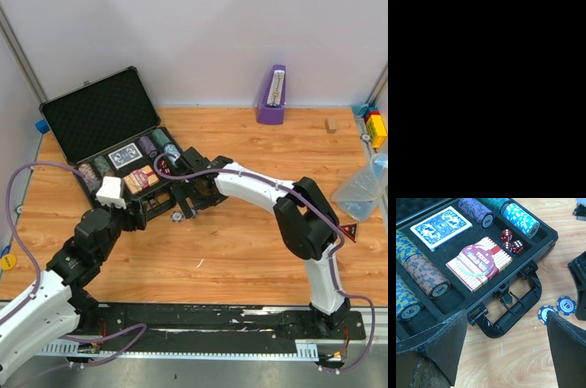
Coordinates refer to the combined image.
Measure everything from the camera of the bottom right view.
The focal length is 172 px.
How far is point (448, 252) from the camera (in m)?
0.293
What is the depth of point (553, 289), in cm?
34.2
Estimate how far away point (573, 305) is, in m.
0.329
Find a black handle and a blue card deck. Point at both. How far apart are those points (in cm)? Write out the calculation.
Black handle: pixel (512, 317), depth ≈ 28.6 cm
Blue card deck: pixel (442, 227), depth ≈ 30.8 cm
Offset in the image plane ≈ 20.3 cm
Depth offset = 30.8 - 28.6 = 2.2 cm
Total distance = sqrt(offset in the image plane^2 + depth offset^2) = sqrt(20.3^2 + 2.2^2) = 20.4 cm
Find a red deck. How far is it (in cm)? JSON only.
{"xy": [495, 257], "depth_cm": 28.7}
